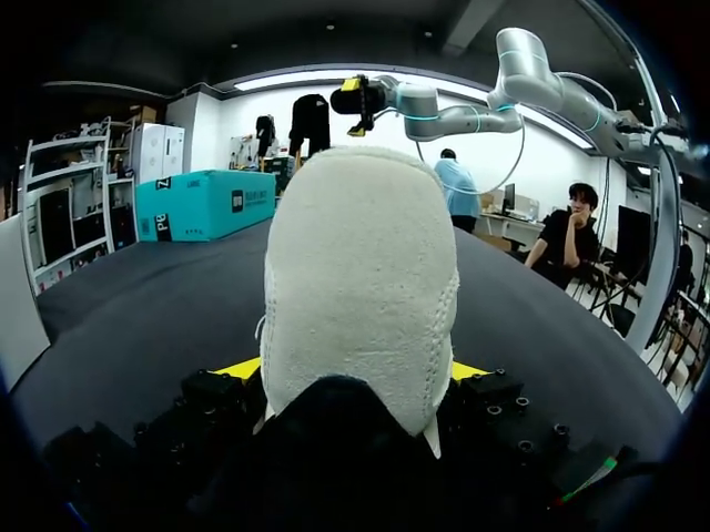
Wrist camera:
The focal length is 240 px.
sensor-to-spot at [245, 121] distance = 2.91 metres.
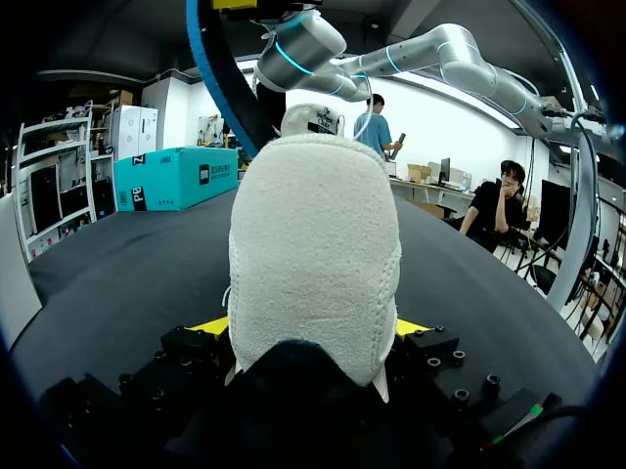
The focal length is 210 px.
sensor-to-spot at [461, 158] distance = 2.79 metres.
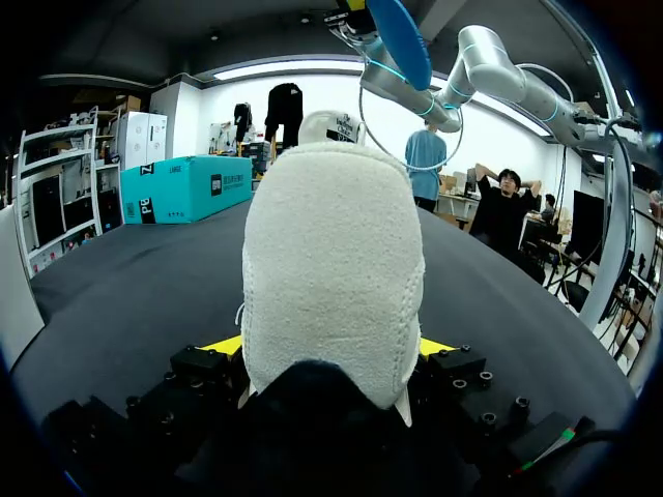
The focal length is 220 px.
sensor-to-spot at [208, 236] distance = 0.35 metres.
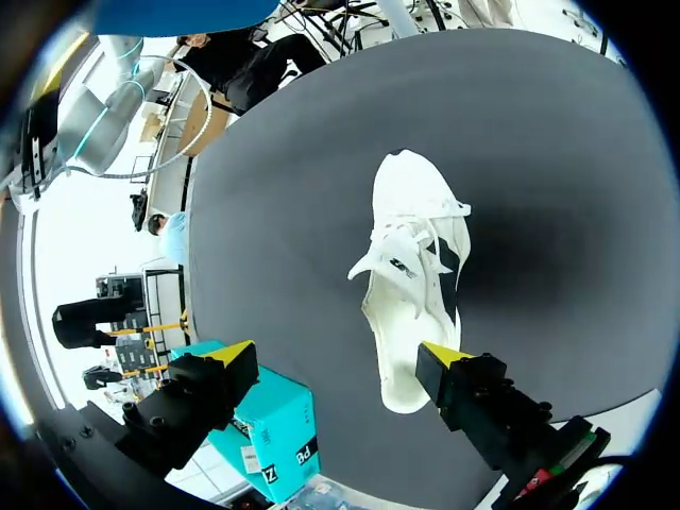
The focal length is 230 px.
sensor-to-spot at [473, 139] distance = 0.23 metres.
